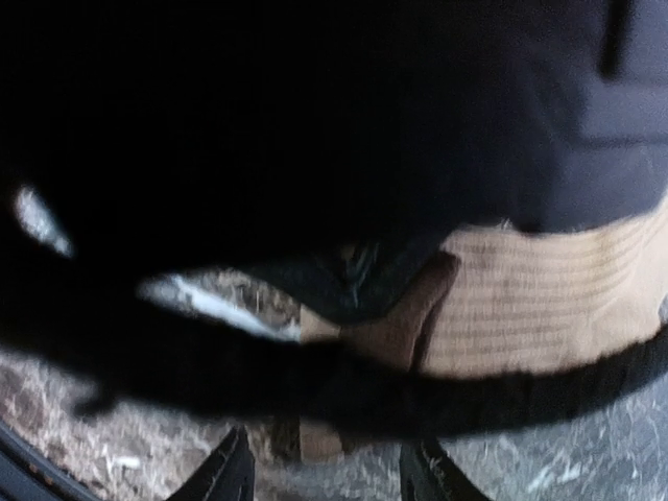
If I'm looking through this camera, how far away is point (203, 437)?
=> 10.2 centimeters
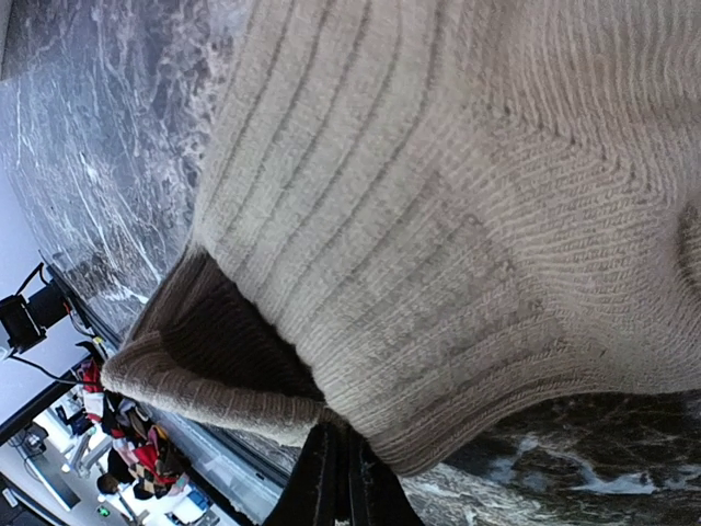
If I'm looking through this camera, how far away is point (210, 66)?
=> 6.3 centimeters
